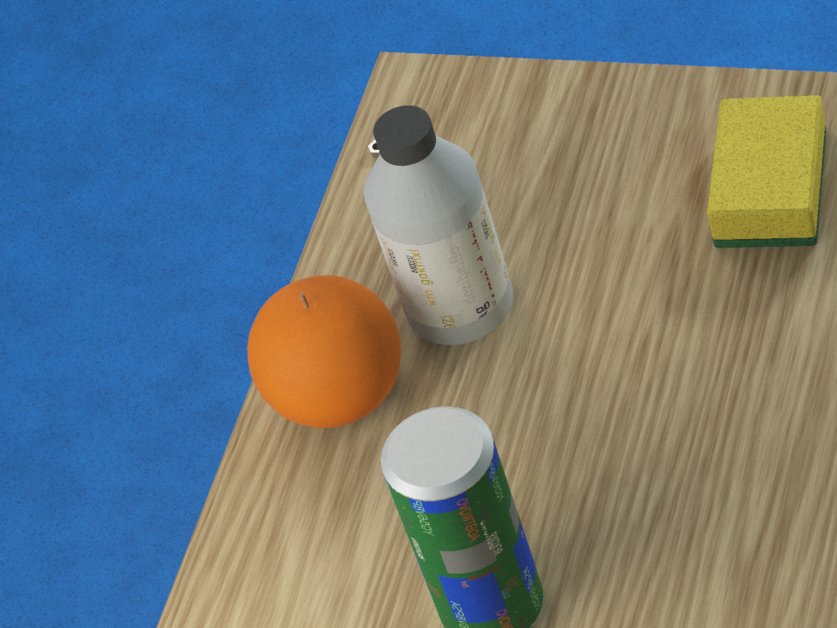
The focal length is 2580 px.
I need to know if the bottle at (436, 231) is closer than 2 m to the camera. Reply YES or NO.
YES
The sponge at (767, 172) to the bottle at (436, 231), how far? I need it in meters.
approximately 0.2 m
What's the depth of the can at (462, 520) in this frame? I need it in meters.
approximately 1.2 m
